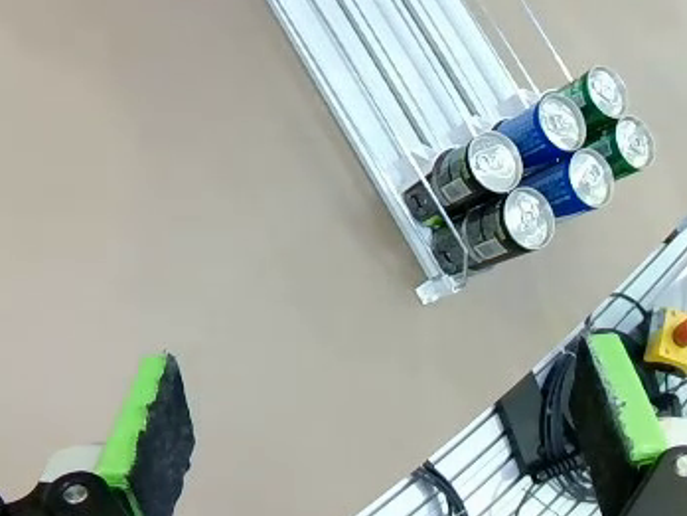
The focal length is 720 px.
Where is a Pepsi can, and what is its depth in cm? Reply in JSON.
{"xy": [575, 186], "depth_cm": 56.9}
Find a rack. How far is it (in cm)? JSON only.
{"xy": [413, 68], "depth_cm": 71.0}
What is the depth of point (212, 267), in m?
0.571
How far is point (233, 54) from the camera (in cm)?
64.0
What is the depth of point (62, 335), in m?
0.507
